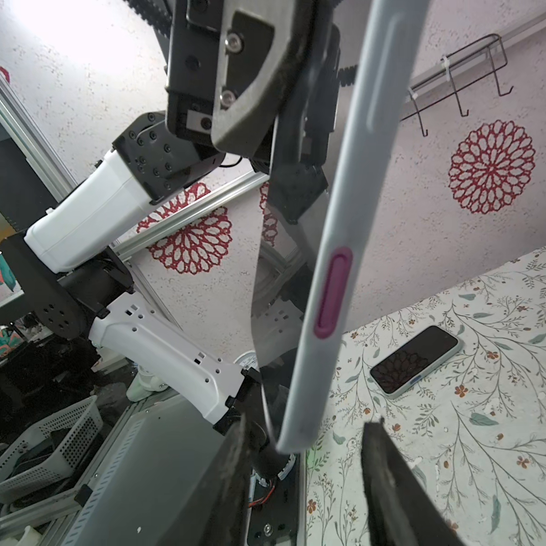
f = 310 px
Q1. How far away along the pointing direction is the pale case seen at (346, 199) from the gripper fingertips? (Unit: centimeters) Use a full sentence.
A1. The approach depth from the fingertips to the pale case seen at (346, 199) is about 0.8 cm.

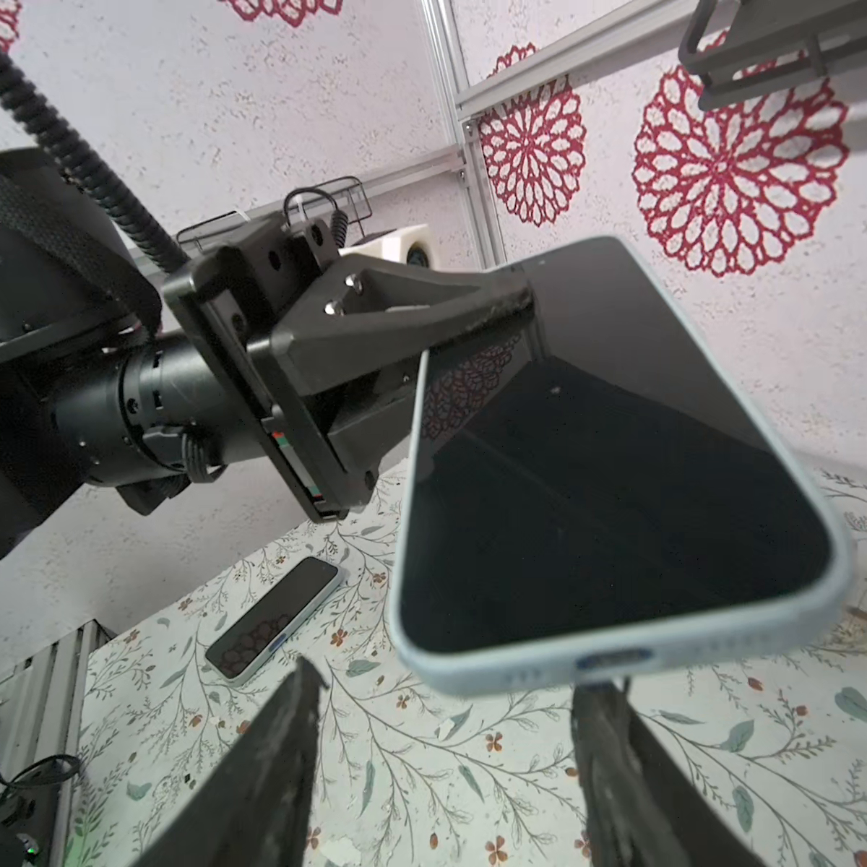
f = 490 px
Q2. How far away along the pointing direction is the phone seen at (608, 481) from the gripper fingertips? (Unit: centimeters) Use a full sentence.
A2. The approach depth from the fingertips to the phone seen at (608, 481) is about 1.1 cm.

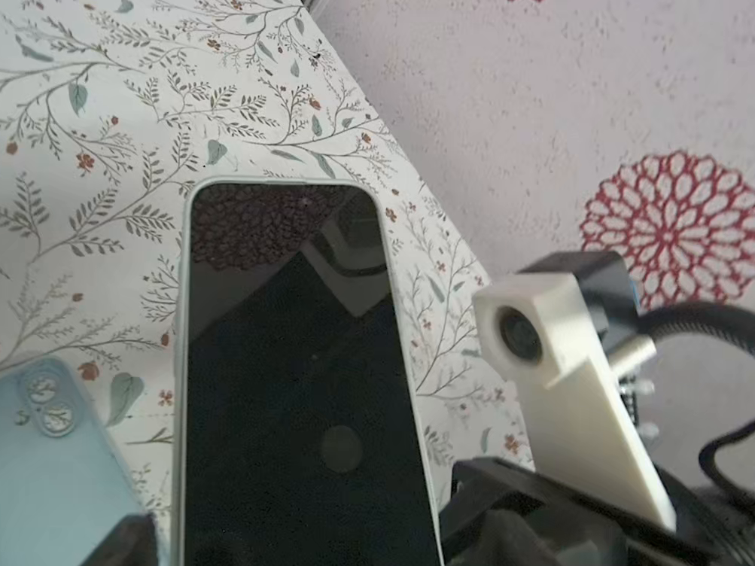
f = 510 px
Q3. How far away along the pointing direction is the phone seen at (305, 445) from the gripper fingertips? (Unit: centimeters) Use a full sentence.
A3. The approach depth from the fingertips to the phone seen at (305, 445) is about 4.4 cm.

